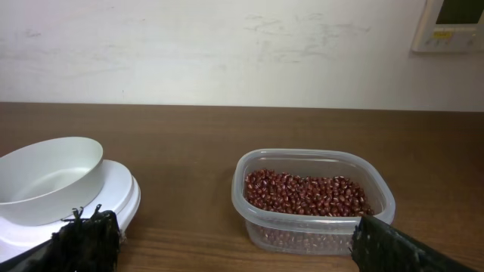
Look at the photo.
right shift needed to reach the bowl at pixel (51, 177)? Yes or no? no
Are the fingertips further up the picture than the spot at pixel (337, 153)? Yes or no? no
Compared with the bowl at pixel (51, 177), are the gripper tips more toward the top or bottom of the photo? bottom
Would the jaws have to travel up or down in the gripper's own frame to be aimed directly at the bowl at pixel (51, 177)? down
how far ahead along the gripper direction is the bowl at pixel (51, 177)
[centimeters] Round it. 19
